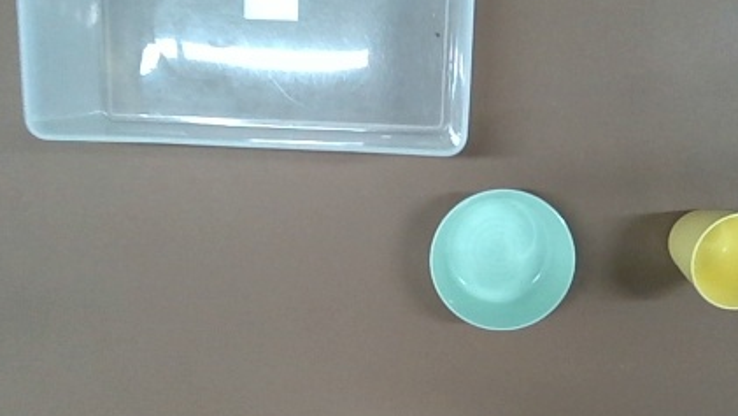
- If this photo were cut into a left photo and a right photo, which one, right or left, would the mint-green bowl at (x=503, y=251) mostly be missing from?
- Left.
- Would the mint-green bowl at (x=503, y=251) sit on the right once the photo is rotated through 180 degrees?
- No.
